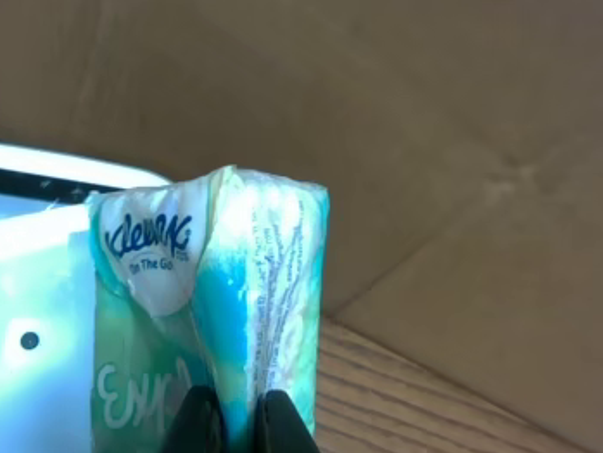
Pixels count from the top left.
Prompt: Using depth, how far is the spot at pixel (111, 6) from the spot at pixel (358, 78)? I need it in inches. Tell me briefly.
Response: About 3.3 inches, straight-line.

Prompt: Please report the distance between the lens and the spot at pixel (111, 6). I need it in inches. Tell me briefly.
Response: Somewhere near 7.0 inches.

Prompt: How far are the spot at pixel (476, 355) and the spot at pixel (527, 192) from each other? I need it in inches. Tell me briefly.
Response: approx 4.2 inches

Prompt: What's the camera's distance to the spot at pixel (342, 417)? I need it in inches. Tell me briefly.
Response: Depth: 9.6 inches.

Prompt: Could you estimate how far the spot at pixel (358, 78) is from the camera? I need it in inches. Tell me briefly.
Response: 6.9 inches or so.

